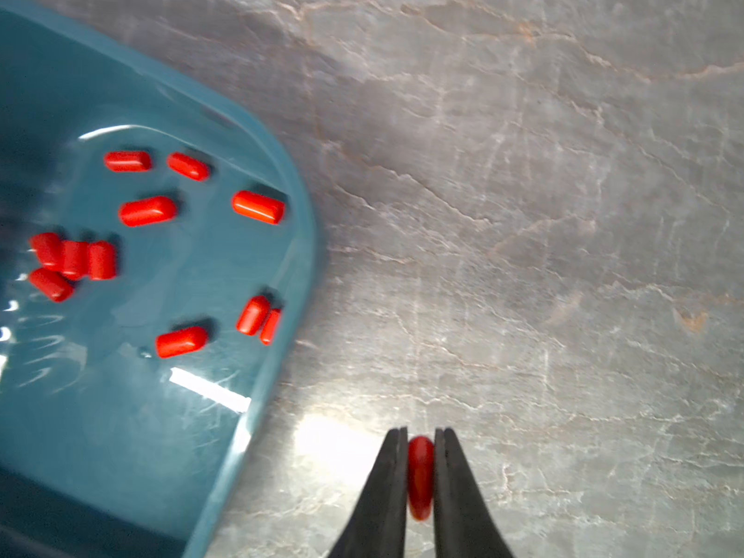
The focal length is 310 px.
Along the approach direction, how far is the glossy round-cornered teal storage box seen at (114, 435) past the fingertips in millimetres? Roughly is fine. Answer in a sentence. Answer: Along the tool axis, the glossy round-cornered teal storage box seen at (114, 435) sits beyond the tool tip by 50 millimeters.
Relative to where the hand is now, is the glossy round-cornered teal storage box seen at (114, 435) left or right? Answer in a sentence. Answer: The lateral correction needed for the glossy round-cornered teal storage box seen at (114, 435) is to the left.
